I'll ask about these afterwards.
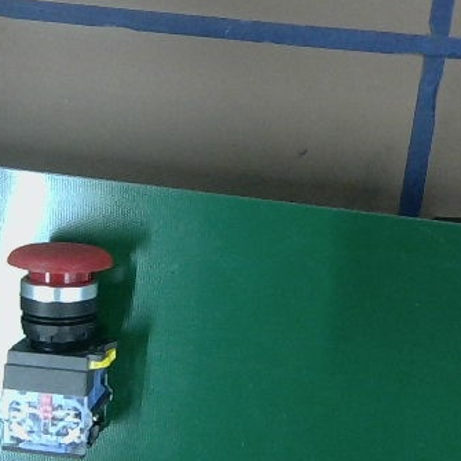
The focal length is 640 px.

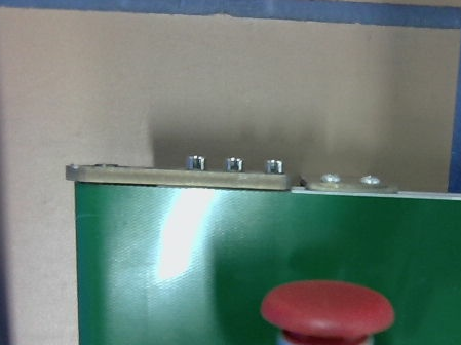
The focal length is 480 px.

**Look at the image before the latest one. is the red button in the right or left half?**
Left

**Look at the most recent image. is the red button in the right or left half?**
Right

